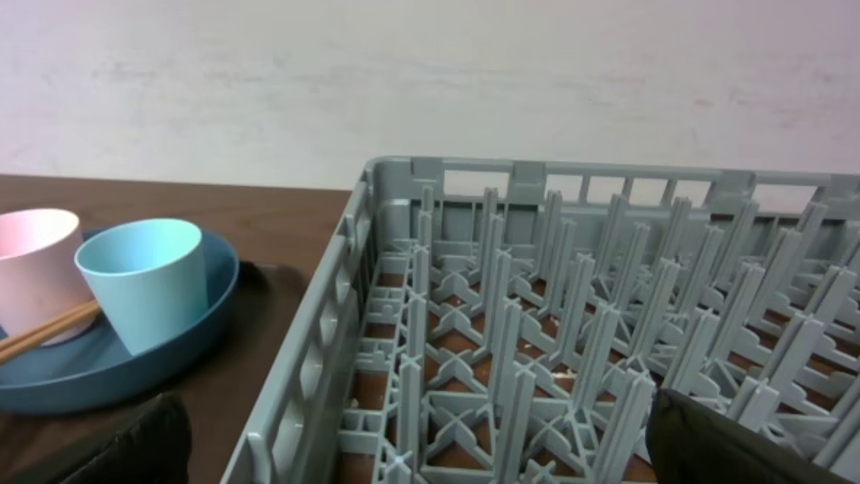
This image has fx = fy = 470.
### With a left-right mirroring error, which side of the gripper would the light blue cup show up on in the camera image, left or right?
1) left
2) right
2

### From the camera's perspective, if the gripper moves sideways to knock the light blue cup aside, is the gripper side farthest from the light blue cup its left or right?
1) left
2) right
2

